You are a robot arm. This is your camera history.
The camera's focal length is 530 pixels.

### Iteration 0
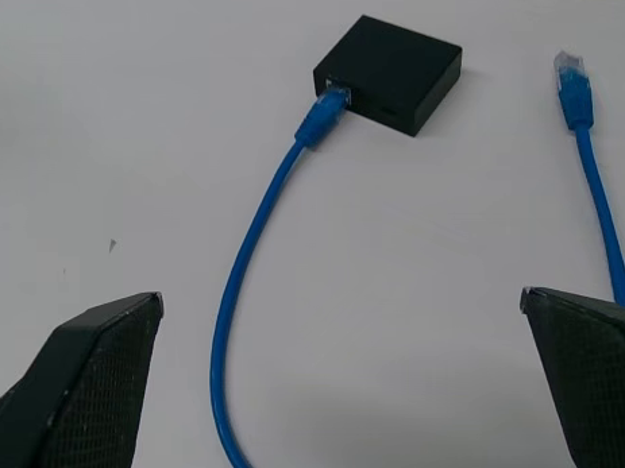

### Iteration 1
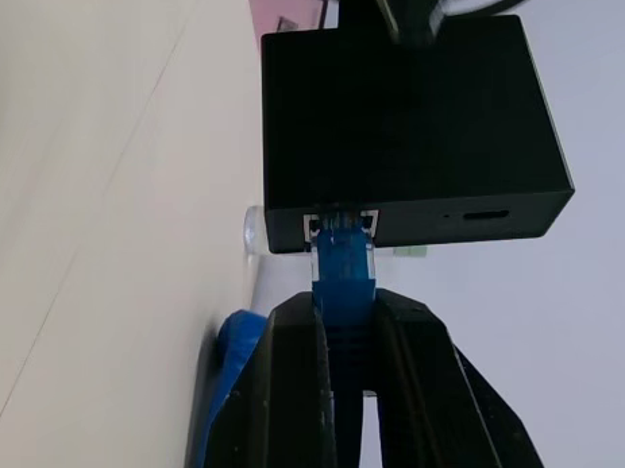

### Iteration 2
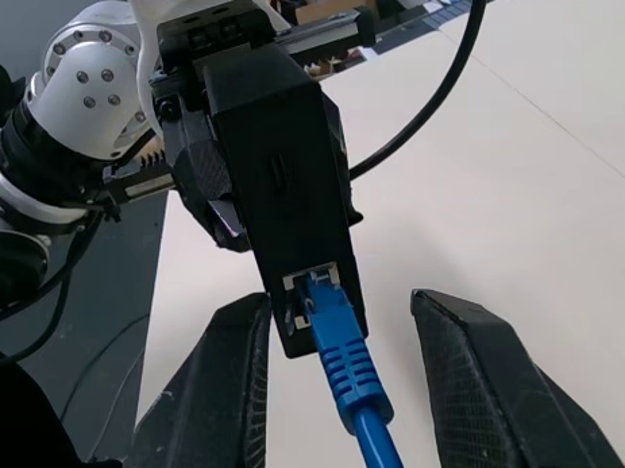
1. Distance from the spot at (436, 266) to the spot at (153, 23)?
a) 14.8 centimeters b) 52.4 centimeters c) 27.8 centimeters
c)
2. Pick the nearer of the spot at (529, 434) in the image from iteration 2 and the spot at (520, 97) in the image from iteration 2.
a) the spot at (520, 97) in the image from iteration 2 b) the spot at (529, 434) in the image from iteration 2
b)
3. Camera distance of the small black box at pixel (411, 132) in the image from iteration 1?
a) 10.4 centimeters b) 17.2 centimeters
a)
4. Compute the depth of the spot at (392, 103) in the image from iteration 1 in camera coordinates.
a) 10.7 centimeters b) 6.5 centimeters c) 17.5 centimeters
a)
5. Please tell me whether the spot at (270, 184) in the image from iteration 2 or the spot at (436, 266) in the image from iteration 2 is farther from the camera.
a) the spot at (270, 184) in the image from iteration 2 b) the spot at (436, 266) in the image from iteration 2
b)
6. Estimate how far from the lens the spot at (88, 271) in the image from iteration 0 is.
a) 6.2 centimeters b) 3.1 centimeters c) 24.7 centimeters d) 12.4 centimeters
c)
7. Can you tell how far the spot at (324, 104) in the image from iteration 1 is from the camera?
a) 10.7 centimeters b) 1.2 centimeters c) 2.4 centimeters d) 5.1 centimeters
a)
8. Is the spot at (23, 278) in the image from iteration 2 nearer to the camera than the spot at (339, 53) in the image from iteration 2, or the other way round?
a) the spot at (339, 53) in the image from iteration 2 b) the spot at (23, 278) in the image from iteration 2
a)
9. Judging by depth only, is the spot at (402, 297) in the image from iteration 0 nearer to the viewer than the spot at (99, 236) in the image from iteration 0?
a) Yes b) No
a)
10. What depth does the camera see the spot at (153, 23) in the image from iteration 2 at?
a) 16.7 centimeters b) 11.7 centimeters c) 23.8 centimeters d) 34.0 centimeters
a)
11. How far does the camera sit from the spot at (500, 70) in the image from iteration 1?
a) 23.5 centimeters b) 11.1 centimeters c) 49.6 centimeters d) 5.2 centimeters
b)
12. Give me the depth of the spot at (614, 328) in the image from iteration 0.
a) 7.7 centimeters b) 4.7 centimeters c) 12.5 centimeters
a)
